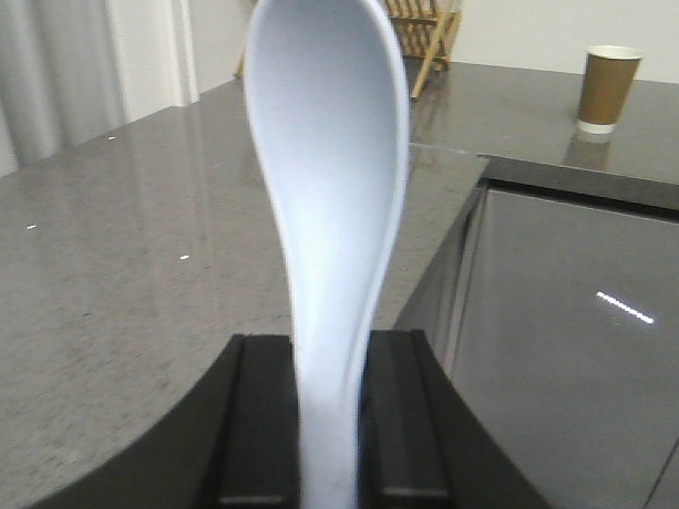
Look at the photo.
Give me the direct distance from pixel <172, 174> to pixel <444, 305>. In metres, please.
In the real scene, pixel <172, 174> and pixel <444, 305> are separated by 0.509 metres, point to point.
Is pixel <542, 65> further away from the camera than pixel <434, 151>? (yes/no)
Yes
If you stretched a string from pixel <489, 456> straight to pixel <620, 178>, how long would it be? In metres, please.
Taking depth into account, pixel <489, 456> and pixel <620, 178> are 0.856 metres apart.
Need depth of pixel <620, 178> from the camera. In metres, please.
The distance from the camera to pixel <620, 178> is 0.825 metres.
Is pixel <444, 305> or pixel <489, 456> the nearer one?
In the depth comparison of pixel <444, 305> and pixel <489, 456>, the closer one is pixel <489, 456>.
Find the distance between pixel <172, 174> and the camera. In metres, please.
The scene depth at pixel <172, 174> is 0.814 metres.
